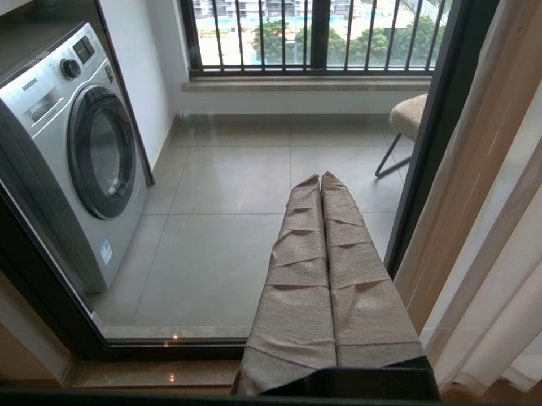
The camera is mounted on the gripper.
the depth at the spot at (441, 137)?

Approx. 56.2 cm

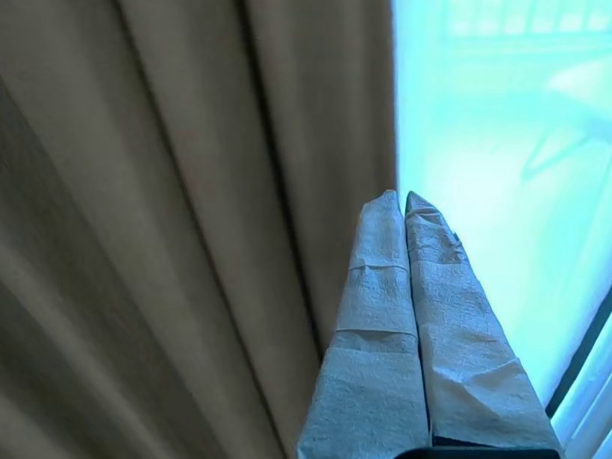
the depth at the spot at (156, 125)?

Approx. 38.2 cm

